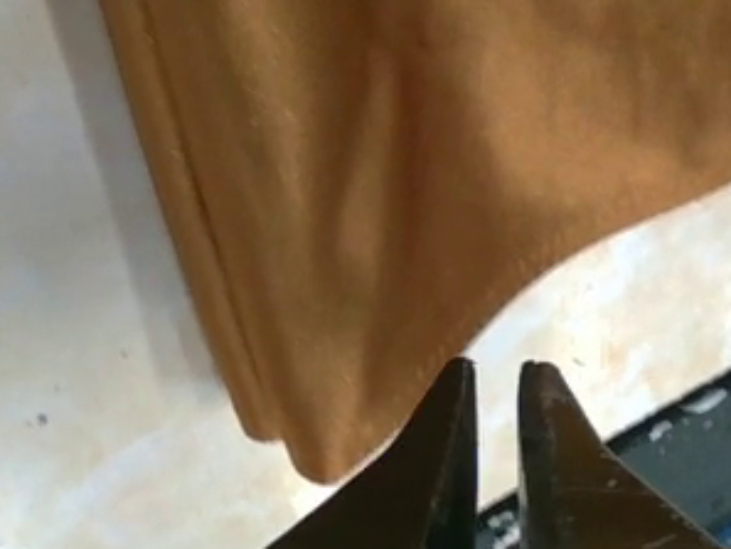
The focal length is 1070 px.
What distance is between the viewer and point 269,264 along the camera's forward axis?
17.3cm

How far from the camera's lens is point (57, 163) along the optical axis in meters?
0.157

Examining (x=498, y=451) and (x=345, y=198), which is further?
(x=345, y=198)

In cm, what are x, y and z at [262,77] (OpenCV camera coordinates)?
(-1.5, -2.9, 15.8)

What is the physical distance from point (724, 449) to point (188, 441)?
0.569ft

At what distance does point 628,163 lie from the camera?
0.687ft

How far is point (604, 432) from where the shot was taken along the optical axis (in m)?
0.267

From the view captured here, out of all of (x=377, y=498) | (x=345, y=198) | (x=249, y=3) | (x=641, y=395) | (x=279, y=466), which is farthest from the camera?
(x=641, y=395)

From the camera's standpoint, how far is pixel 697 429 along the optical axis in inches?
11.34

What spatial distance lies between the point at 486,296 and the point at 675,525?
11.4 centimetres

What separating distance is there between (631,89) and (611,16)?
0.017m

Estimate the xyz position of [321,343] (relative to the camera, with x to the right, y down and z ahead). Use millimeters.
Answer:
(-7, 12, 186)

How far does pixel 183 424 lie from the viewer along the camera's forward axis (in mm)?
193

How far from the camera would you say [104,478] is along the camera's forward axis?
0.189 m

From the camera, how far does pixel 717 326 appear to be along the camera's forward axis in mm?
270

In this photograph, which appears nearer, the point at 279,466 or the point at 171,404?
the point at 171,404

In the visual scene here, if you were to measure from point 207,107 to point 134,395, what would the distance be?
0.054m

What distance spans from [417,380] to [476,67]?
0.060 metres

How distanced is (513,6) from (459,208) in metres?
0.036

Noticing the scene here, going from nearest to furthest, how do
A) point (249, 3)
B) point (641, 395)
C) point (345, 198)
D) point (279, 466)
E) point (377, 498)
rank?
1. point (377, 498)
2. point (249, 3)
3. point (345, 198)
4. point (279, 466)
5. point (641, 395)

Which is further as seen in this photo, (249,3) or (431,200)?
(431,200)

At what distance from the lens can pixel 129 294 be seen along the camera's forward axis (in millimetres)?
173

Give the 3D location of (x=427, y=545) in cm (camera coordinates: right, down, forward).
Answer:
(0.5, 2.1, 8.5)
